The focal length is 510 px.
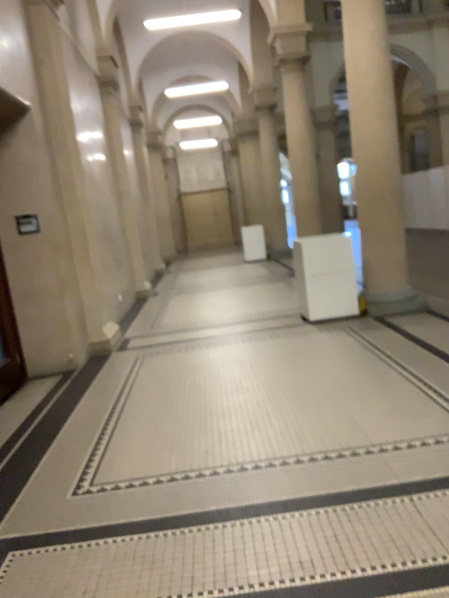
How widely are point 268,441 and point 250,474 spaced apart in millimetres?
390

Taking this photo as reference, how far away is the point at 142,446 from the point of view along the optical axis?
131 inches

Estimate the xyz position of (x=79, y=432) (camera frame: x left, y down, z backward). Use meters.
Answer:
(1.06, 0.98, -3.68)

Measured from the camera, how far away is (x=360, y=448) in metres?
2.88

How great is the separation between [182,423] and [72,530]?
4.10ft

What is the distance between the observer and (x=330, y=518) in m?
2.30

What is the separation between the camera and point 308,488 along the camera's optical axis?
2553 millimetres

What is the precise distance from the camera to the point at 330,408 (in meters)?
3.50

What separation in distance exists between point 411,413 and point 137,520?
1821 millimetres

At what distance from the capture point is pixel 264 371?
4488mm

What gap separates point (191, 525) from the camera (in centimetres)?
238

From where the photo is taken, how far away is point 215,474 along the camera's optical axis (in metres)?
2.83

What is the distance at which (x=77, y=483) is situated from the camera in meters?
2.93

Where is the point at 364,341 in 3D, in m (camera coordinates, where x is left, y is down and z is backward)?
(-1.37, 0.43, -5.00)

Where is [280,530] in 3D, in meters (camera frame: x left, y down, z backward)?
(-0.25, 1.04, -2.26)

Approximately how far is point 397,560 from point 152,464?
5.04 feet
